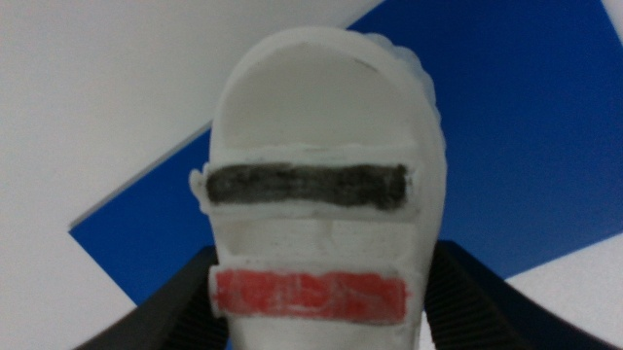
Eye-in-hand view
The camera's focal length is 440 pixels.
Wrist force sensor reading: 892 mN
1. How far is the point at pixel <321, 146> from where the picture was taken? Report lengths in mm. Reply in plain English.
Approximately 89 millimetres.
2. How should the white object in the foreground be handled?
Grip gently by its sides.
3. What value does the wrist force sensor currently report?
The wrist force sensor reports 892 mN.
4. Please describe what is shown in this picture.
A white object with a rounded end and one black and one red stripe appears in front of a flat blue rectangle on a pale surface, with dark gripper parts visible at the lower edge.
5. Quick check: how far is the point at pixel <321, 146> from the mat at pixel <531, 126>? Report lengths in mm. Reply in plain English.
Best guess: 85 millimetres.
